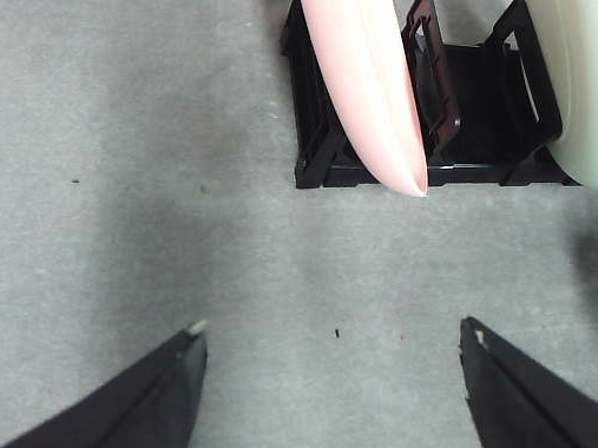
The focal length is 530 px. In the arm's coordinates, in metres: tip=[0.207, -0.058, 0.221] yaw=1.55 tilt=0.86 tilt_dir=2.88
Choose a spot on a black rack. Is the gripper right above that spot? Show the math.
Black rack: pixel (484, 130)
Spot straight below the gripper: (239, 419)
Offset right in the image ≈ 0.165 m
Offset up in the image ≈ 0.204 m
Image right, in the arm's axes = (cos(yaw), sin(yaw)) = (cos(1.55), sin(1.55)) = (0.021, 1.000)
Image up, in the arm's axes = (-sin(yaw), cos(yaw)) = (-1.000, 0.021)
Move = offset right * image right + offset up * image up = 0.165 * (0.021, 1.000) + 0.204 * (-1.000, 0.021) = (-0.201, 0.169) m
Goal = tip + move = (0.207, -0.058) + (-0.201, 0.169) = (0.006, 0.111) m
Length of the move = sqrt((-0.201)^2 + 0.169^2) = 0.263 m
Lined up (within 0.02 m)? 0.263 >= 0.02, so no
